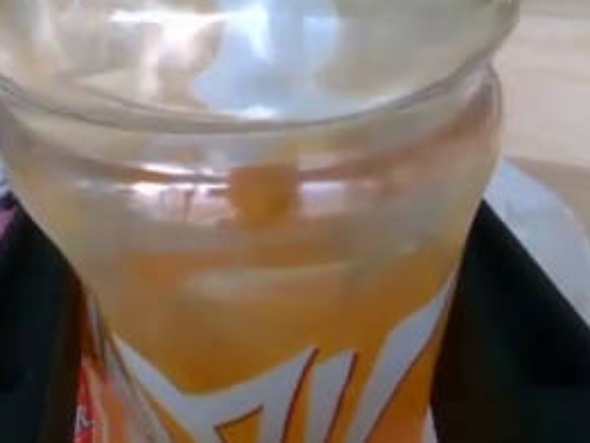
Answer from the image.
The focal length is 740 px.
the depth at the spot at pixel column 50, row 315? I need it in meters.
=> 0.090
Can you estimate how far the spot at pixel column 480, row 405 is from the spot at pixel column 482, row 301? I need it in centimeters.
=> 1.3
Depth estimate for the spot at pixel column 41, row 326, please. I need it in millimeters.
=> 89
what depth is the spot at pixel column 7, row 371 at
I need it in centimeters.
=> 8.5
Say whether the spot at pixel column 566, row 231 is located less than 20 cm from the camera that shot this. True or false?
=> false
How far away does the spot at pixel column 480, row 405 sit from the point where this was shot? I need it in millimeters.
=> 93
